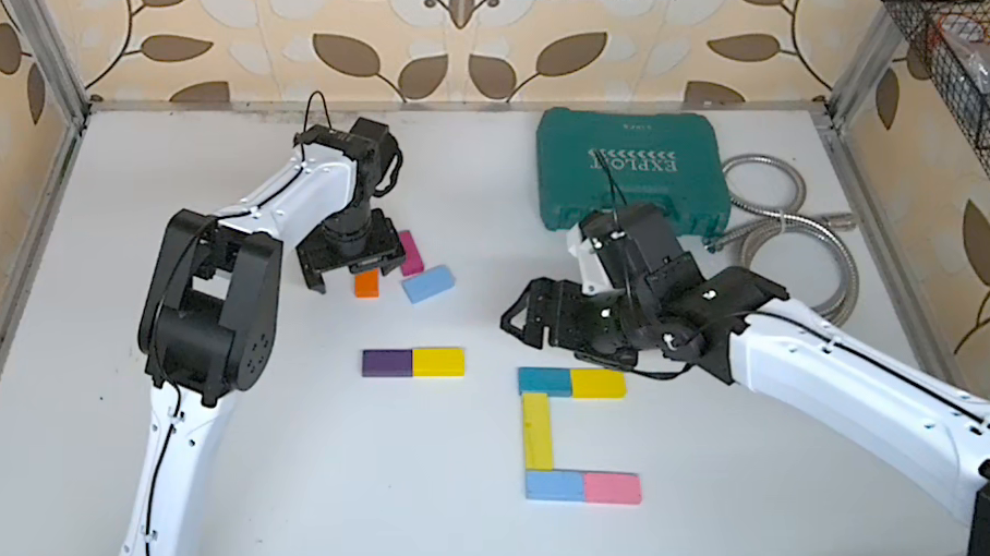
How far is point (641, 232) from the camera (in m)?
0.660
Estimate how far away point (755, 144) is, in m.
1.189
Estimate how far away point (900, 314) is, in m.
1.013
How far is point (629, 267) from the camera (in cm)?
67.2
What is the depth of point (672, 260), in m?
0.662
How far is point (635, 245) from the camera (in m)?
0.655
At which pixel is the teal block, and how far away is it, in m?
(529, 382), 0.942 m
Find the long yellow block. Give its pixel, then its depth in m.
(539, 407), 0.919 m
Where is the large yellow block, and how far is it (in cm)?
(442, 361), 95.0 cm
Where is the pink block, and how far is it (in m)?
(602, 487), 0.852 m
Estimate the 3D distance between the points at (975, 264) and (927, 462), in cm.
64.7
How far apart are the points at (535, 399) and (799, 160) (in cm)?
56.2
